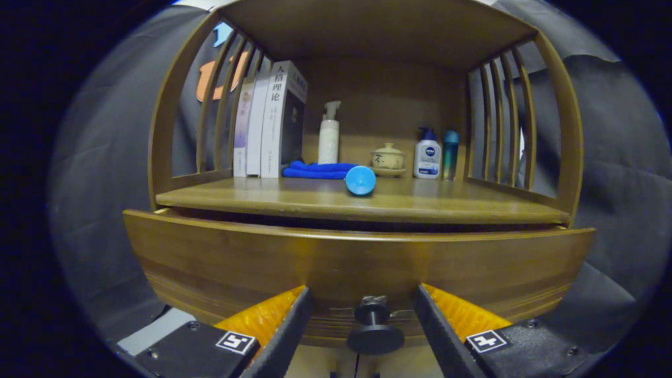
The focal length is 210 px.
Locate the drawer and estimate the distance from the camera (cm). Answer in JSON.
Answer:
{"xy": [253, 265], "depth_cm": 14.5}

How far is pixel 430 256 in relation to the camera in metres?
0.13

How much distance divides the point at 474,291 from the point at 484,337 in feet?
0.33

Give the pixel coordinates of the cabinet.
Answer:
(372,24)

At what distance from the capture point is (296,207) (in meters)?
0.17

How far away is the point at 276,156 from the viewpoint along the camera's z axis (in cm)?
38.8

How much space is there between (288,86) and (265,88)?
0.155 ft

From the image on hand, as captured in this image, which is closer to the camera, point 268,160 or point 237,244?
point 237,244

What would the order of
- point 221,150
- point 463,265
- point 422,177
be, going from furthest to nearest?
point 422,177 → point 221,150 → point 463,265

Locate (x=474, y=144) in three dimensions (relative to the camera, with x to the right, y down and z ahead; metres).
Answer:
(0.343, -0.138, 0.443)

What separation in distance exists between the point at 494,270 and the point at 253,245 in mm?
193

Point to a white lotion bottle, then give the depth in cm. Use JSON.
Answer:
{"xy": [427, 154], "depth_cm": 45.6}

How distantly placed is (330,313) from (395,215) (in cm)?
10.6

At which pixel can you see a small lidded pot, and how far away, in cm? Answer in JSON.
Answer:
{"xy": [389, 157], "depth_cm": 44.0}

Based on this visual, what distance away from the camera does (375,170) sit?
0.45m

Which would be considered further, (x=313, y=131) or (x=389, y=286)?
(x=313, y=131)

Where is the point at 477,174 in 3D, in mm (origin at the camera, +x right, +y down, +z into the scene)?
(344, -49, 439)

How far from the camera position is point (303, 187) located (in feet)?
0.88

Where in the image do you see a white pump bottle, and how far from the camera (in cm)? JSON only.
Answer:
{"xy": [329, 134], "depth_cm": 47.2}

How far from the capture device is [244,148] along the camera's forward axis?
392mm

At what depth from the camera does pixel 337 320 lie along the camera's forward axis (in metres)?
0.14

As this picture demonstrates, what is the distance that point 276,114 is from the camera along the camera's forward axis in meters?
0.37

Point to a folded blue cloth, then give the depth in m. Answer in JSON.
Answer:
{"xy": [316, 170], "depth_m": 0.392}
